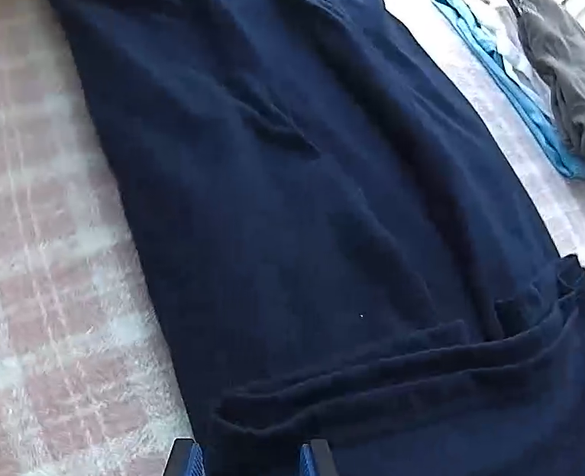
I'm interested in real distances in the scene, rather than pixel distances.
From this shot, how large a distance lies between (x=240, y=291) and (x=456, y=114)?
227 mm

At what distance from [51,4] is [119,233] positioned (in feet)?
0.696

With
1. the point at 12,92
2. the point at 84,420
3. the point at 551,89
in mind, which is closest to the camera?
the point at 84,420

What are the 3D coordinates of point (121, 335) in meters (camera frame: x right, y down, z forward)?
(-0.075, 0.041, 0.193)

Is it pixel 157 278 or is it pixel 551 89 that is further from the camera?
pixel 551 89

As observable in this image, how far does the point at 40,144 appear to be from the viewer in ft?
0.741

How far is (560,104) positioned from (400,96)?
0.201 meters

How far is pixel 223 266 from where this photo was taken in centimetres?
20.9

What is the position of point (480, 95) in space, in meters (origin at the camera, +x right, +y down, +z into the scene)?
(0.173, -0.137, 0.398)

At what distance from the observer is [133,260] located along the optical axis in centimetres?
21.2

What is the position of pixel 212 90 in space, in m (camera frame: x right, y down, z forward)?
(-0.043, -0.085, 0.257)

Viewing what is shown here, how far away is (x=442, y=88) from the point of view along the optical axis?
34.3 centimetres

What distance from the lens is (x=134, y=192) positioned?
22.3 centimetres

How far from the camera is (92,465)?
160 mm

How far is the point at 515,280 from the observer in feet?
0.880

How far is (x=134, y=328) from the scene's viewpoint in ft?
0.645

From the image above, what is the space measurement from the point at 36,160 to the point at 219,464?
0.178m

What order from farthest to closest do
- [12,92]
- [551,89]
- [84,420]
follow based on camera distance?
[551,89], [12,92], [84,420]

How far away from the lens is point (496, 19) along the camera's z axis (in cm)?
43.8

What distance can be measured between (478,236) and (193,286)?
17.2 cm

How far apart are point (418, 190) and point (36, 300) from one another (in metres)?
0.222

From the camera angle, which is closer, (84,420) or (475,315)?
(84,420)
